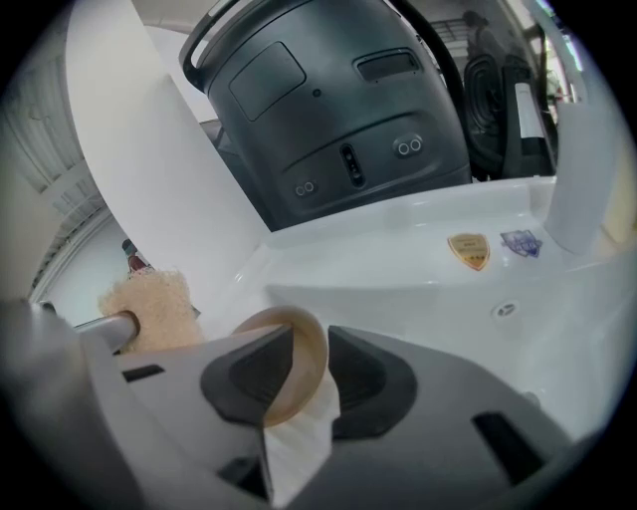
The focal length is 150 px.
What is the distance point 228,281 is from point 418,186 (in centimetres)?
42.6

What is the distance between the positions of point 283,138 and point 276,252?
0.777 feet

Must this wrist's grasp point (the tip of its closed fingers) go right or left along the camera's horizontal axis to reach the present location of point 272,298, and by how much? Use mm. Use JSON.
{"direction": "left", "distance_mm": 49}

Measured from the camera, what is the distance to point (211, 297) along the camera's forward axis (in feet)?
0.782

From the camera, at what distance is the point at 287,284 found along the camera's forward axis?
19.5cm

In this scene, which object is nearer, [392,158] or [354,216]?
[354,216]

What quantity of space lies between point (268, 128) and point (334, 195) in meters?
0.206

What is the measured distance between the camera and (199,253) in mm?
231

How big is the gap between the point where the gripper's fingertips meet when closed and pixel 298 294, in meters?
0.075

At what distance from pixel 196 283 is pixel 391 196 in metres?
0.410

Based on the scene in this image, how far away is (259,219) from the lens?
34.3 cm

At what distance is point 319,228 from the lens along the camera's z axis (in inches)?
8.86

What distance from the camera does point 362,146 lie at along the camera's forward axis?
240 mm

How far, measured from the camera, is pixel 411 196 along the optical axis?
149 mm

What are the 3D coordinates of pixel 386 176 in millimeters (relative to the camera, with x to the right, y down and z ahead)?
(150, -154, 262)

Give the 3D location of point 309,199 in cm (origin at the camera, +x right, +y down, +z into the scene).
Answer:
(-0.7, -12.8, 34.2)

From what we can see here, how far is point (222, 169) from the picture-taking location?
271 mm

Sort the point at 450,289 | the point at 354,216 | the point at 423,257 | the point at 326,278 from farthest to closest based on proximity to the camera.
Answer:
the point at 354,216 → the point at 326,278 → the point at 423,257 → the point at 450,289

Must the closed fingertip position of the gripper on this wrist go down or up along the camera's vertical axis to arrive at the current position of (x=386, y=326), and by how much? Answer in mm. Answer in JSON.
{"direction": "down", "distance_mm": 21}

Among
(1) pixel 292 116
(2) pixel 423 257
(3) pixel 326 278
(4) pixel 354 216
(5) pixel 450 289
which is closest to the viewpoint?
(5) pixel 450 289

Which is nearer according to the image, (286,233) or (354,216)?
(354,216)

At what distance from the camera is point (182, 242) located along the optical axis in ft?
0.680

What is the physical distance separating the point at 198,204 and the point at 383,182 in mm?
362

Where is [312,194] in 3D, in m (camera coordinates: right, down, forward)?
(0.001, -0.136, 0.331)

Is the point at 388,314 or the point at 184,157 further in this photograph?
the point at 184,157

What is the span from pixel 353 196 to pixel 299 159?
141 mm

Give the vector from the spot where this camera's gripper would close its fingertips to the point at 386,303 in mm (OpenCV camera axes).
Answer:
(76, -7, 21)
